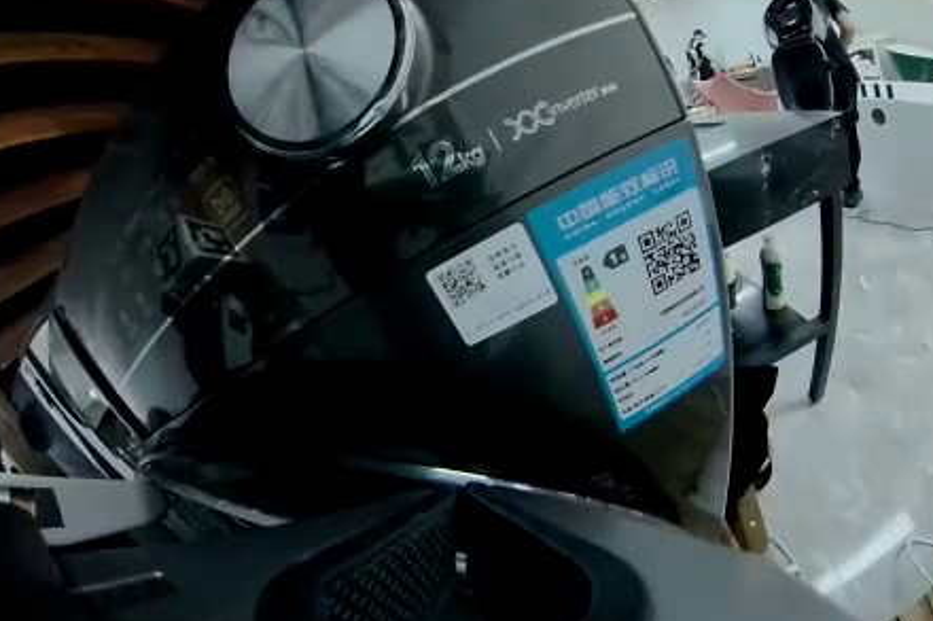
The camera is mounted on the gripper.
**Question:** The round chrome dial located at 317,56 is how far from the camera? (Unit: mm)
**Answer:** 70 mm.

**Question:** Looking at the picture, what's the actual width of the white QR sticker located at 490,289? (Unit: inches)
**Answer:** 1.5 in.

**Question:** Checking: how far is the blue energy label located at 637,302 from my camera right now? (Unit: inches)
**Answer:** 4.6 in.

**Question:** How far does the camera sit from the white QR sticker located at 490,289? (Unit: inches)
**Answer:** 4.5 in.

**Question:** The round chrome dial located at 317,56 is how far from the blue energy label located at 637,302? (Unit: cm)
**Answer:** 13.7 cm.

